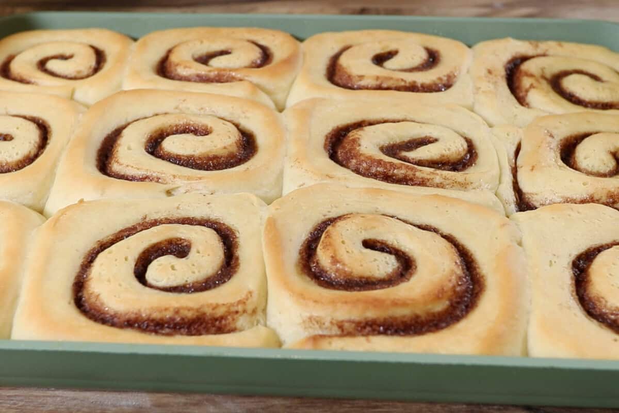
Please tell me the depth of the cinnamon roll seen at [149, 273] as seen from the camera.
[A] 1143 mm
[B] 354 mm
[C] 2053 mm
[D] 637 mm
B

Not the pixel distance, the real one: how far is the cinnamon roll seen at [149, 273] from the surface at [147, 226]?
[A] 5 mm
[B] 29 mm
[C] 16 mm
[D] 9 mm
B

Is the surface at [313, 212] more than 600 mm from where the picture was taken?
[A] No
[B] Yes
A

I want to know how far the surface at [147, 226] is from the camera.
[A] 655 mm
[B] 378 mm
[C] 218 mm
B

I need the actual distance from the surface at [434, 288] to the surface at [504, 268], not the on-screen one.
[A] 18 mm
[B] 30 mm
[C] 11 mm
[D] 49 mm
B

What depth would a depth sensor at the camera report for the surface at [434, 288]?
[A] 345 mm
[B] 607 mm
A

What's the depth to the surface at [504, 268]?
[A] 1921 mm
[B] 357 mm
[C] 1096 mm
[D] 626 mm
B

